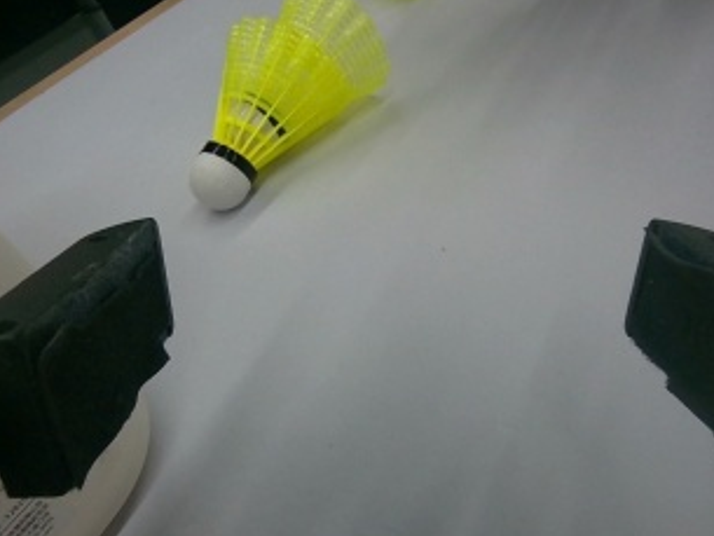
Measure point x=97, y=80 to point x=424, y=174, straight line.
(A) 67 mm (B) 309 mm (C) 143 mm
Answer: (B) 309 mm
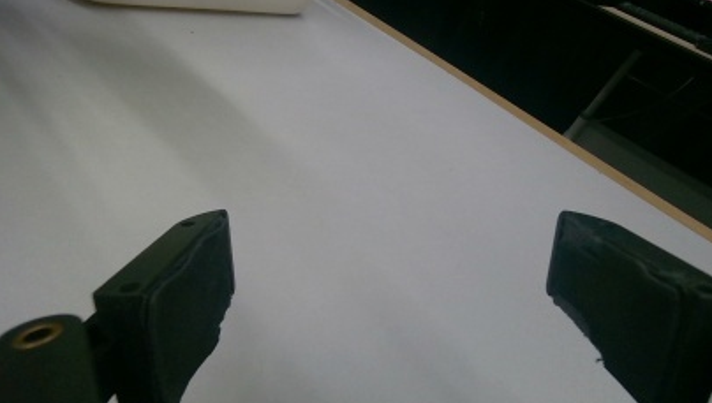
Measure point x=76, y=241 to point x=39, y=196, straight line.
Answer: 31 mm
